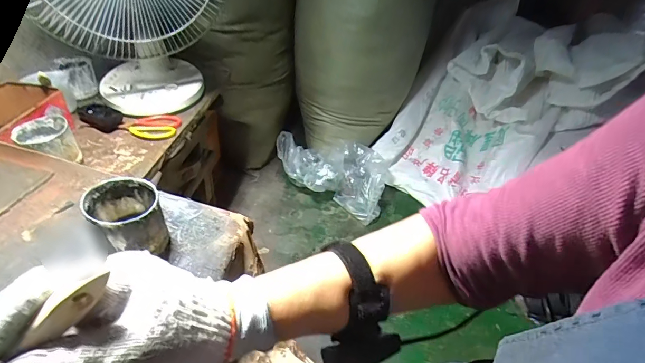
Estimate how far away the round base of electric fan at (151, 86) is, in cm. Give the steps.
Opposite edges: (99, 92), (204, 79)
Real span: about 27.0 cm
Span in pixels = sqrt((204 - 99)^2 + (92 - 79)^2) = 106 px
Focal length: about 370 px
Depth = focal length * real span / span in pixels = 370 * 27.0 / 106 = 94.2 cm
